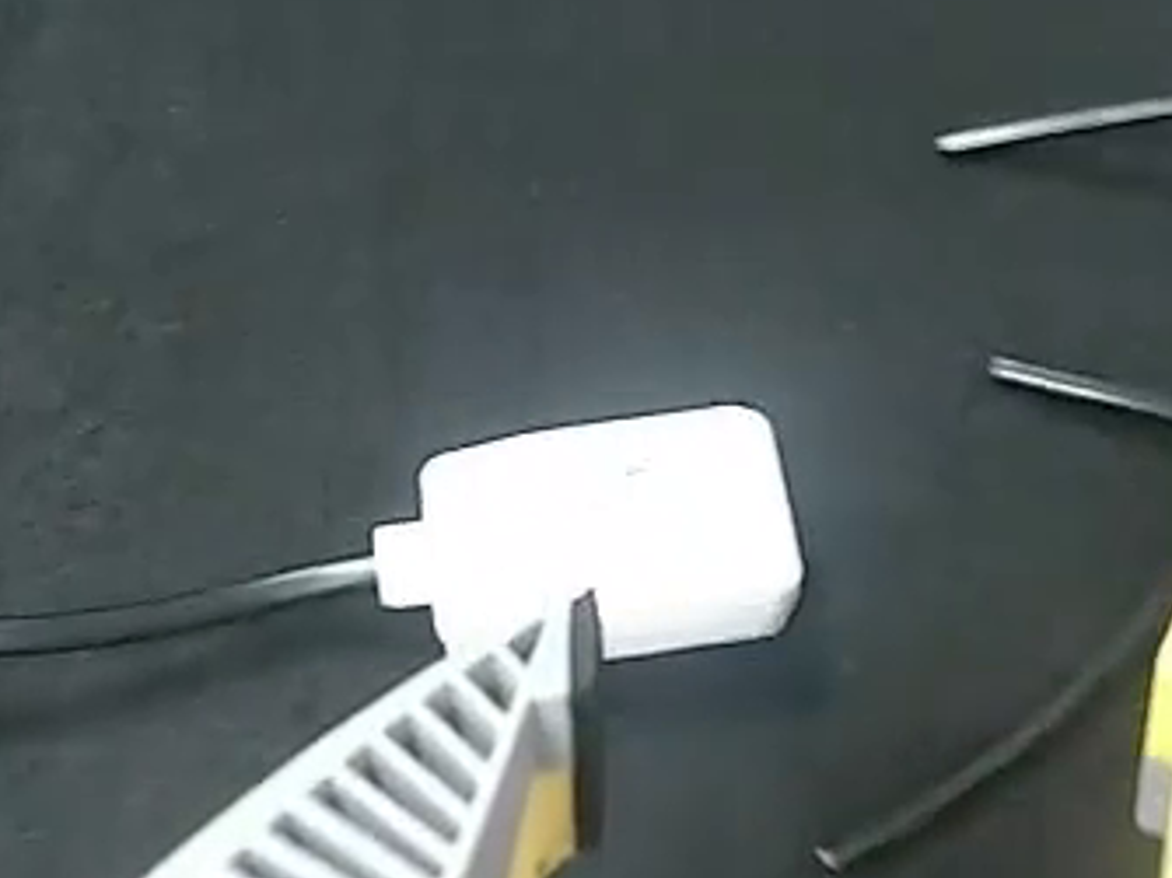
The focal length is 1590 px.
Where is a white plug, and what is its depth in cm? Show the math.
Location: (652, 512)
Edges: (379, 573), (791, 514)
Apparent span = √((791 − 379)² + (573 − 514)²) = 416 px
Actual span ≈ 5.8 cm
Depth = focal length × actual span ÷ apparent span = 1590 × 5.8 ÷ 416 = 22.2 cm
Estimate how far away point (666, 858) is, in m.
0.220
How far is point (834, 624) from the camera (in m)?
0.241
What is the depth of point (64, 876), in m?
0.209
